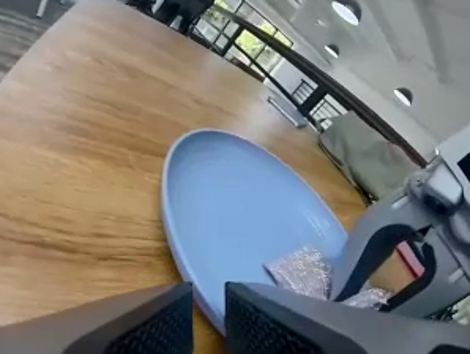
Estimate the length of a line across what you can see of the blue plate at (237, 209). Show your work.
Real size: about 13.0 cm
Edges: (185, 136), (268, 262)
Size in the image = sqrt((268 - 185)^2 + (262 - 136)^2) = 151 px
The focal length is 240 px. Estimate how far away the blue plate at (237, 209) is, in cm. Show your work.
Distance from the camera = focal length * real size / size in the image = 240 * 13.0 / 151 = 20.7 cm
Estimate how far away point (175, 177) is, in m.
0.186
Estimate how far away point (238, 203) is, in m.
0.213
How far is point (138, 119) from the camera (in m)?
0.243
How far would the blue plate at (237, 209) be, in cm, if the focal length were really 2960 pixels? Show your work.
Distance from the camera = focal length * real size / size in the image = 2960 * 13.0 / 151 = 254.8 cm
